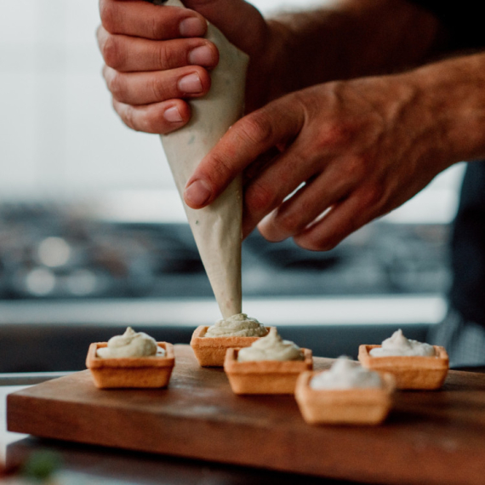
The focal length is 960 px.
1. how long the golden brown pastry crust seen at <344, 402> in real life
Approx. 4.8cm
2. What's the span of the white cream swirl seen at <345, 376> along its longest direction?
Approx. 3.4cm
